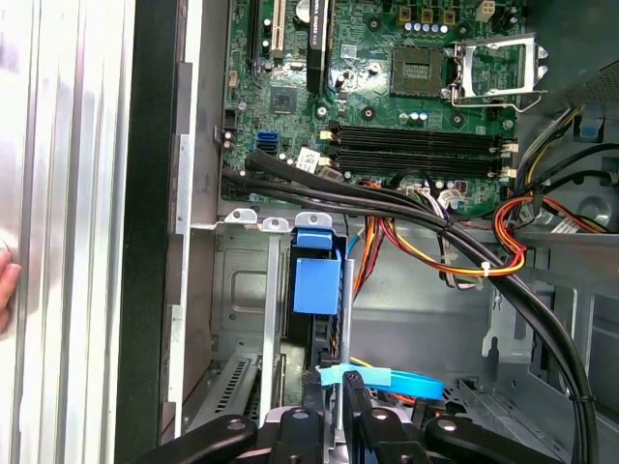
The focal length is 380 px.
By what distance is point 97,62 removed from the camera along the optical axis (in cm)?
33.3

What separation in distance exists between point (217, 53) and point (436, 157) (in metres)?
0.193

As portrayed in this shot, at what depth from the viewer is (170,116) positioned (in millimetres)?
163

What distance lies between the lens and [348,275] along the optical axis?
192 millimetres

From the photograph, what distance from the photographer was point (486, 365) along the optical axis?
0.340 meters

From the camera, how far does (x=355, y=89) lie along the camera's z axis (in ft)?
1.043

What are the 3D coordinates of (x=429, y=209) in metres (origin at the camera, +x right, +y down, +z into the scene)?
(0.084, -0.019, 0.266)

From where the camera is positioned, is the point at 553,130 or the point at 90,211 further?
the point at 90,211

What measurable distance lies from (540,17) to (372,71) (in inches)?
5.46

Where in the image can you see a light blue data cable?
(382, 380)

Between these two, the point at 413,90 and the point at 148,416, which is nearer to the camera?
the point at 148,416

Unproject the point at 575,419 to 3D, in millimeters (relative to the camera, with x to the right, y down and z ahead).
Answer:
(145, 100, 206)

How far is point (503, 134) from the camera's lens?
316 mm

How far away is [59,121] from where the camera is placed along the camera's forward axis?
334mm

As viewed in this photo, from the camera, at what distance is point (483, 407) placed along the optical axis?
29.3cm

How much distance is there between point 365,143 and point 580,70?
0.507 feet

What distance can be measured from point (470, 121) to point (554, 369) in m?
0.222

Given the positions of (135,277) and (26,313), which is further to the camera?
(26,313)
